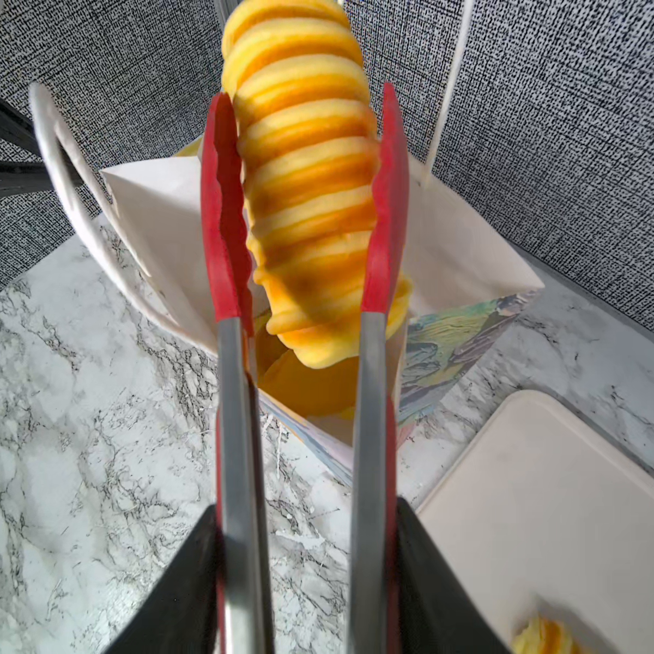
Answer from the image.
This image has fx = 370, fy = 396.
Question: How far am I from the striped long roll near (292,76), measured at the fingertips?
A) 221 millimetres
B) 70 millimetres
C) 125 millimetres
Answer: C

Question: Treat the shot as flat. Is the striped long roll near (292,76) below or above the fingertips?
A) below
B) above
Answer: B

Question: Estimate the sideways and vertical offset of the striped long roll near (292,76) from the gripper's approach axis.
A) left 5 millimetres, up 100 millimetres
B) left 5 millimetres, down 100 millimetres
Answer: A

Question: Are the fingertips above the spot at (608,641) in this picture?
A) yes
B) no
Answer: A

